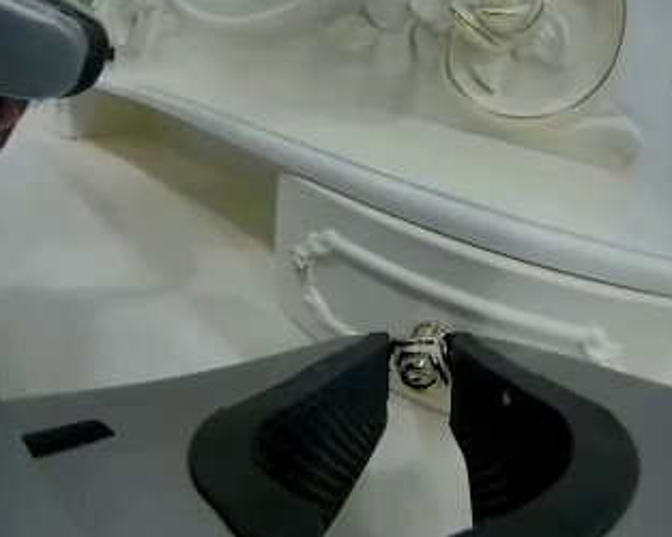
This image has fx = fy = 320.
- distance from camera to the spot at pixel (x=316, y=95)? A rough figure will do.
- 25 cm
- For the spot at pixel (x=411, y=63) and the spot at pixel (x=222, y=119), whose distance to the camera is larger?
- the spot at pixel (x=411, y=63)
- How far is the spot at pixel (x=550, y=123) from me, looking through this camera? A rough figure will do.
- 15 cm
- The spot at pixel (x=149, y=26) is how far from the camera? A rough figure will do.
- 33 cm
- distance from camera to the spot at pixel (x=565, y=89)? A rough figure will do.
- 14 cm
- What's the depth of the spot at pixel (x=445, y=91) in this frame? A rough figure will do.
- 19 cm
